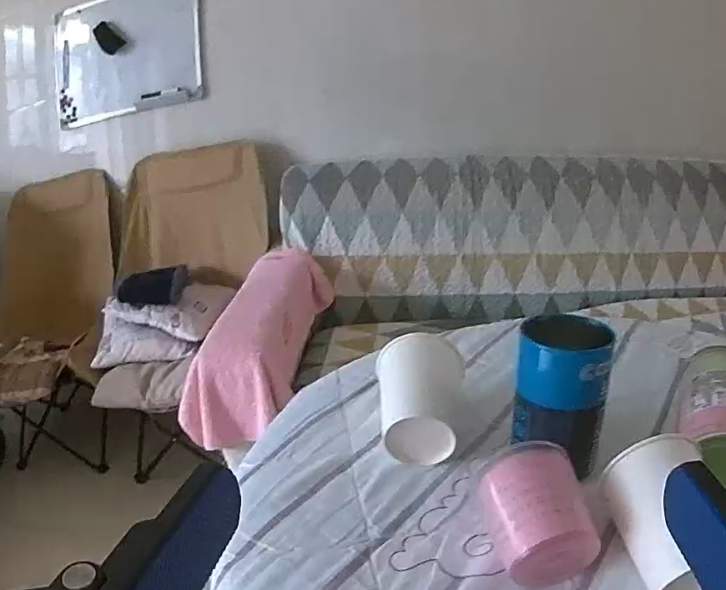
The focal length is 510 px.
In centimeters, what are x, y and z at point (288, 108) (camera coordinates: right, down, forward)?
(-24.3, -57.1, 150.2)

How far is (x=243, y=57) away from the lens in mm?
1455

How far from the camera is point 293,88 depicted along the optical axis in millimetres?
1478

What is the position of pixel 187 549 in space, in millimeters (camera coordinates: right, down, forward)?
(-35, 47, 84)

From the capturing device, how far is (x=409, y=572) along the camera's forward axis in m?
0.269

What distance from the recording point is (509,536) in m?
0.241

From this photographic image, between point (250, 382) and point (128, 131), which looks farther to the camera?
point (128, 131)

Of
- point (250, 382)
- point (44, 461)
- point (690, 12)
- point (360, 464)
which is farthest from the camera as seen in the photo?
point (44, 461)

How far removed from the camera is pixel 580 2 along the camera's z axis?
131.8 cm

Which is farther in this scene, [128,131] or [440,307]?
[128,131]

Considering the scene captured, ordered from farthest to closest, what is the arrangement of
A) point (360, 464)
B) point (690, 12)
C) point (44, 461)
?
point (44, 461)
point (690, 12)
point (360, 464)

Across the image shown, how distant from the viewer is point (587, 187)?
4.505 ft

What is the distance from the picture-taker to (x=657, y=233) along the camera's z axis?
1.344 m

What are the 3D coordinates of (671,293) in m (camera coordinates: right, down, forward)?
(0.926, -0.013, 1.354)

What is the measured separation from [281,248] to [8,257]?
1.098m

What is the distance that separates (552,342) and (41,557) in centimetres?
148.6

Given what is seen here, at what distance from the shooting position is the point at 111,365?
4.135 feet

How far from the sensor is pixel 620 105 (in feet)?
4.664

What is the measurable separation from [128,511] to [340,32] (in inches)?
60.01

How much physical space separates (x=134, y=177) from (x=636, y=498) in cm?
168.0

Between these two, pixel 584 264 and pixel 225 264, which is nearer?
pixel 584 264

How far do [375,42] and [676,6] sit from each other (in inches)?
40.00

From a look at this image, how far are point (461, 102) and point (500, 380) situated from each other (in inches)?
47.92
